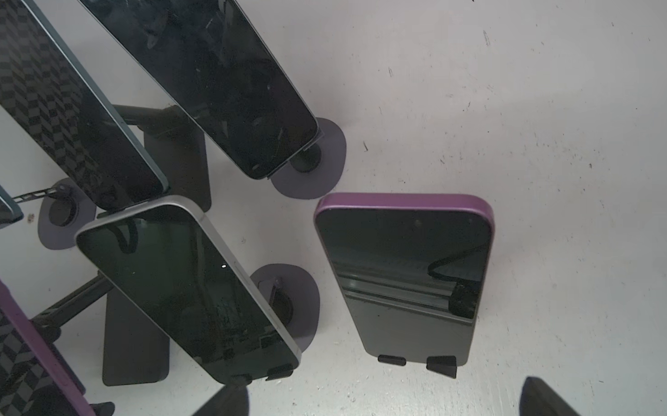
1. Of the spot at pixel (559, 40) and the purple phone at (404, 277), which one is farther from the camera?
the spot at pixel (559, 40)
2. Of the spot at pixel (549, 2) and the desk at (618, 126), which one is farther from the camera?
the spot at pixel (549, 2)
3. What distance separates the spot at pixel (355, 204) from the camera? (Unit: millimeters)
about 114 mm
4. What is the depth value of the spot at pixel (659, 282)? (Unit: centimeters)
about 20.0 cm
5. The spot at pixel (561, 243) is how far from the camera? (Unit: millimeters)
about 229 mm
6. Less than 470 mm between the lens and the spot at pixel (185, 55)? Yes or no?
yes
